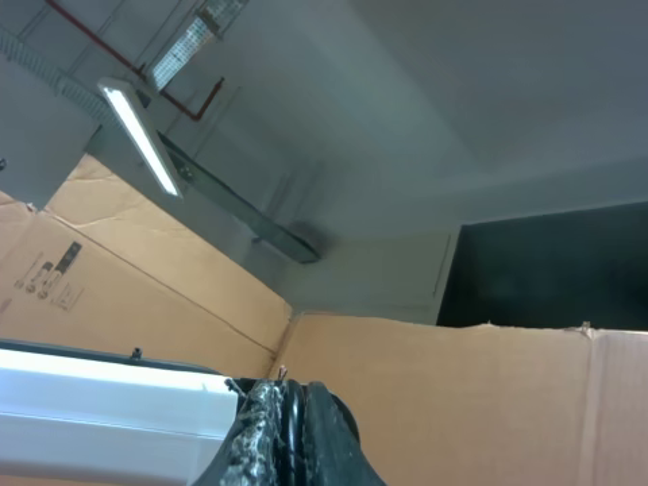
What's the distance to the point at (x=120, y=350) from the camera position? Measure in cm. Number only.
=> 89
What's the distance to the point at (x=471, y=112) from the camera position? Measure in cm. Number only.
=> 221
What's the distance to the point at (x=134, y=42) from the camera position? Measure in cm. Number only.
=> 337
